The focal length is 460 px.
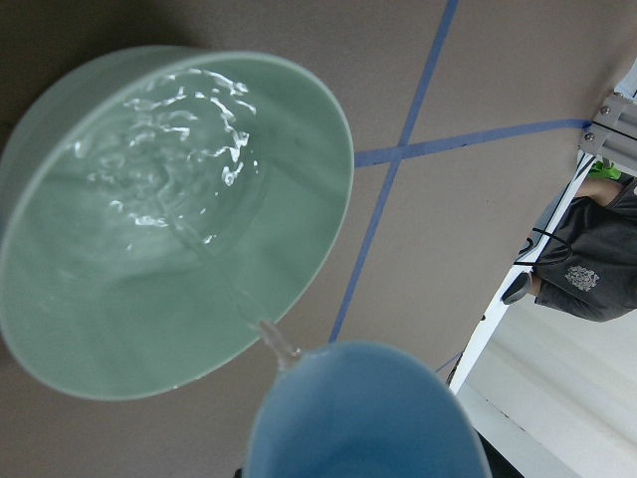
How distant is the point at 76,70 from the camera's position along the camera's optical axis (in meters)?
0.128

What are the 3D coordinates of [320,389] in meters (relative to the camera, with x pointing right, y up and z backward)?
(0.001, -0.048, -0.145)

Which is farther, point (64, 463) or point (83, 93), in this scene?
point (64, 463)

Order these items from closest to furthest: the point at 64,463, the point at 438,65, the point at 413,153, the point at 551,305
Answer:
the point at 64,463 → the point at 438,65 → the point at 413,153 → the point at 551,305

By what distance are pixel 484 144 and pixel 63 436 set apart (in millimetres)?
332

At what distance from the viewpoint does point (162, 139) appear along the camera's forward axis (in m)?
0.158

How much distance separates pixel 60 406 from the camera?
0.644ft

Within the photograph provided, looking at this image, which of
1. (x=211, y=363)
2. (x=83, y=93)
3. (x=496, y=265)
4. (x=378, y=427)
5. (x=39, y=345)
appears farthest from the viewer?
(x=496, y=265)

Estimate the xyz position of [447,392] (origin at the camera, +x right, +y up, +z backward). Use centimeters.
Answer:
(4.1, -5.0, -14.7)

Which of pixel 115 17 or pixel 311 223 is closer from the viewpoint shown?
pixel 115 17

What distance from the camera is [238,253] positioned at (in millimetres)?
199

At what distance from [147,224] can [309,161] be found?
6.5 cm

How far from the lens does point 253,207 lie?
0.196 m

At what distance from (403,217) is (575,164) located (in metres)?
0.381

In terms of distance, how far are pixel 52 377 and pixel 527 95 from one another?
0.371 meters

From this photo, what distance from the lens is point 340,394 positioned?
0.491ft

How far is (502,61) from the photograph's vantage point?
1.006ft

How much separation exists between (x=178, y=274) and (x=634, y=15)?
1.662 ft

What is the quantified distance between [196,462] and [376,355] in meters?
0.222

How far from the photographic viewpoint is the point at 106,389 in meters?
0.146

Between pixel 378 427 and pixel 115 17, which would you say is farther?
pixel 378 427

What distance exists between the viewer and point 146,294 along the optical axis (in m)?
0.181

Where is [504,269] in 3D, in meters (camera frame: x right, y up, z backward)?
(0.256, -0.044, -0.633)
